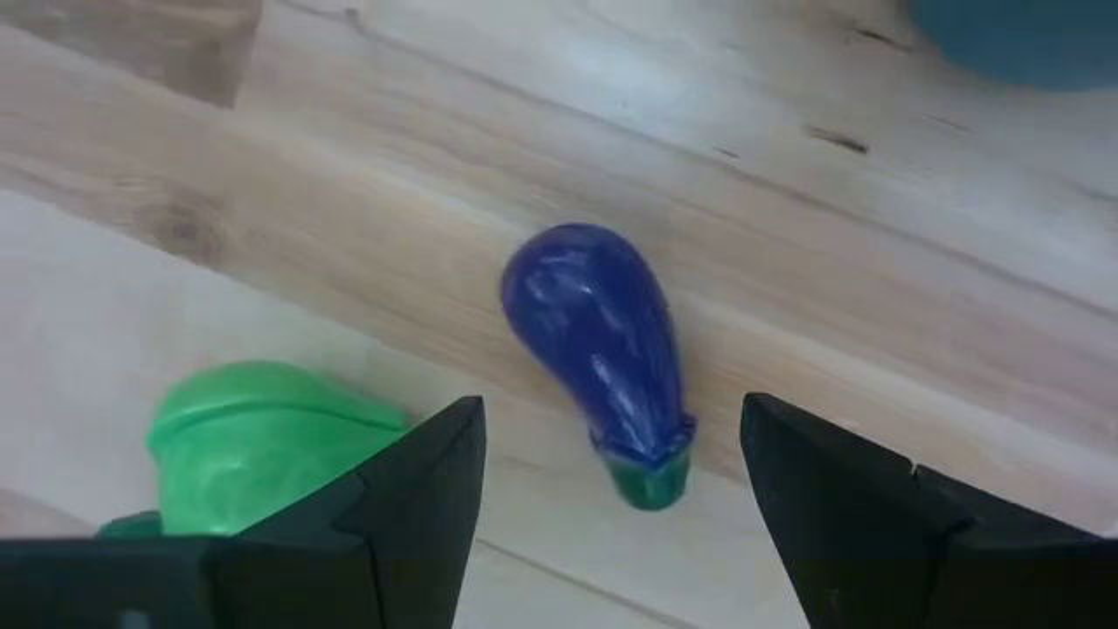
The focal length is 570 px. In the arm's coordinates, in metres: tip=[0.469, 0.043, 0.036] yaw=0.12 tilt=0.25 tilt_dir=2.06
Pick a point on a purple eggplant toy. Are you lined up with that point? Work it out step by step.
Purple eggplant toy: at (580, 289)
Going straight down, the gripper lands at: (615, 392)
Gap right in the image ≈ -0.008 m
Gap up in the image ≈ 0.023 m
Image right, in the arm's axes = (cos(yaw), sin(yaw)) = (cos(0.12), sin(0.12)) = (0.993, 0.120)
Image up, in the arm's axes = (-sin(yaw), cos(yaw)) = (-0.120, 0.993)
Move = gap right × image right + gap up × image up = -0.008 × (0.993, 0.120) + 0.023 × (-0.120, 0.993) = (-0.011, 0.022) m
Goal = tip + move = (0.469, 0.043) + (-0.011, 0.022) = (0.458, 0.065) m
Distance to move = √((-0.011)² + 0.022²) = 0.025 m
Lined up (within 0.02 m)? 0.025 ≥ 0.02, so no
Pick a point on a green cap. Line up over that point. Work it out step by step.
Green cap: at (650, 488)
Going straight down, the gripper lands at: (615, 392)
Gap right in the image ≈ 0.008 m
Gap up in the image ≈ -0.025 m
Image right, in the arm's axes = (cos(yaw), sin(yaw)) = (cos(0.12), sin(0.12)) = (0.993, 0.120)
Image up, in the arm's axes = (-sin(yaw), cos(yaw)) = (-0.120, 0.993)
Move = gap right × image right + gap up × image up = 0.008 × (0.993, 0.120) + (-0.025) × (-0.120, 0.993) = (0.011, -0.024) m
Goal = tip + move = (0.469, 0.043) + (0.011, -0.024) = (0.480, 0.019) m
Distance to move = √(0.011² + (-0.024)²) = 0.026 m
Lined up before the move (within 0.02 m)? 0.026 ≥ 0.02, so no
